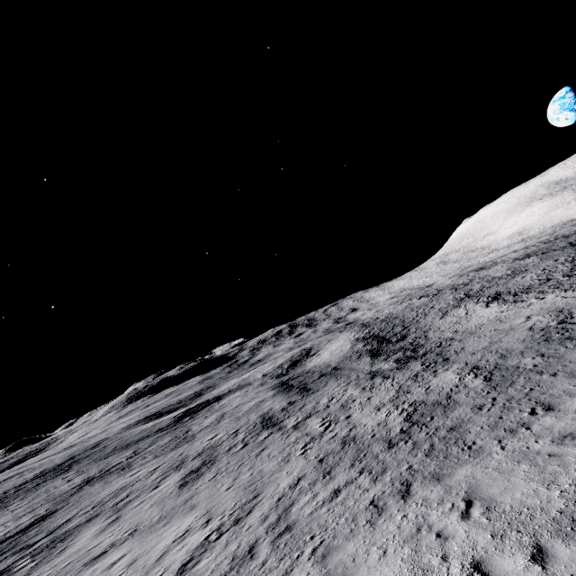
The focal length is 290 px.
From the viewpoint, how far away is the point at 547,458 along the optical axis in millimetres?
7812

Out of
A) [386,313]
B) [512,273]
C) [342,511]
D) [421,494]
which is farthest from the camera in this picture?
[386,313]

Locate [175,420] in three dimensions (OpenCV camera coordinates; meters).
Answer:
(-19.46, 22.87, 49.62)

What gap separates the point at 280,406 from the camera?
3138 cm

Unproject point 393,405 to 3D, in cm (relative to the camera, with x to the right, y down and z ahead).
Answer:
(684, 760, 1864)

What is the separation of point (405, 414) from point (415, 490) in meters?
7.83

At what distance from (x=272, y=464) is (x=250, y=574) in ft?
29.9

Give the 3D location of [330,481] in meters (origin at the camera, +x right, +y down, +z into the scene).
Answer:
(1.78, 8.05, 12.02)

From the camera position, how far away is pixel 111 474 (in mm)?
31312

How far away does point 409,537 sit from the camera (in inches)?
272

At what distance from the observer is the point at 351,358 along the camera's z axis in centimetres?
4356

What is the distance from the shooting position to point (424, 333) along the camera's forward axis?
4147 centimetres

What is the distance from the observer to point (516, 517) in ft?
20.1

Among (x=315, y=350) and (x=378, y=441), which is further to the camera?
(x=315, y=350)

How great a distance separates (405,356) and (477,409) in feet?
65.1

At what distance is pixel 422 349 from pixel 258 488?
83.5ft

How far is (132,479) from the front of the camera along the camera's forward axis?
26.6 metres

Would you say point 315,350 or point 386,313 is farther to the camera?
point 386,313

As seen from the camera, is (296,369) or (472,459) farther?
(296,369)

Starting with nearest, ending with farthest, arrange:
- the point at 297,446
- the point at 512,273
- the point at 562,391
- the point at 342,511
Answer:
the point at 342,511 → the point at 562,391 → the point at 297,446 → the point at 512,273

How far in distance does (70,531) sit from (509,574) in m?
26.8

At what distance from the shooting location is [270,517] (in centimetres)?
1112

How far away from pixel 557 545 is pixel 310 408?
72.8 feet
